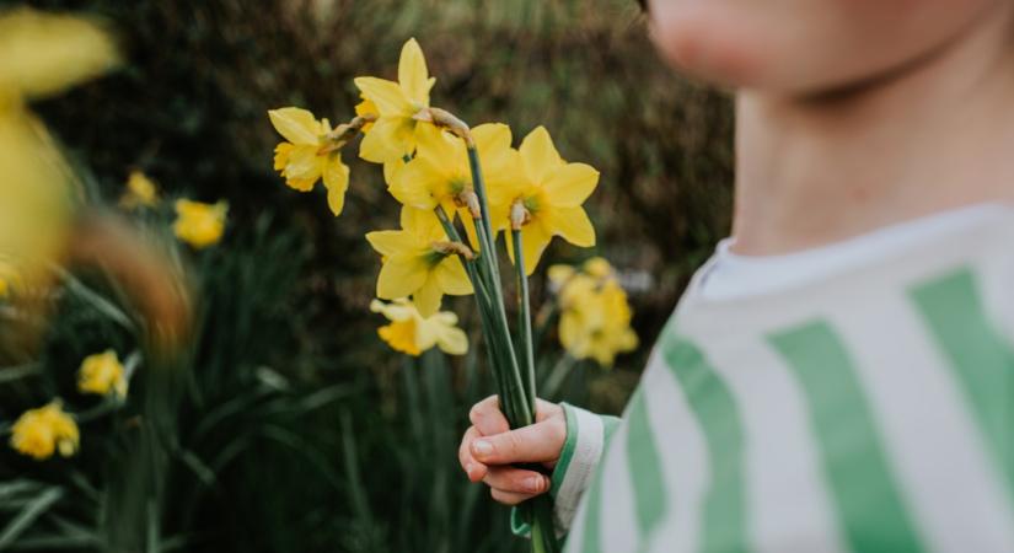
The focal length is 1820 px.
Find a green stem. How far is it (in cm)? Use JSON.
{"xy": [498, 301], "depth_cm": 93.5}
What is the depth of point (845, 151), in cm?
79.4
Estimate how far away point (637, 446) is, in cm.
85.8
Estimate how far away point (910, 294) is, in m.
0.771
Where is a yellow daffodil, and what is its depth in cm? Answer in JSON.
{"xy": [546, 197], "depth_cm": 98.1}
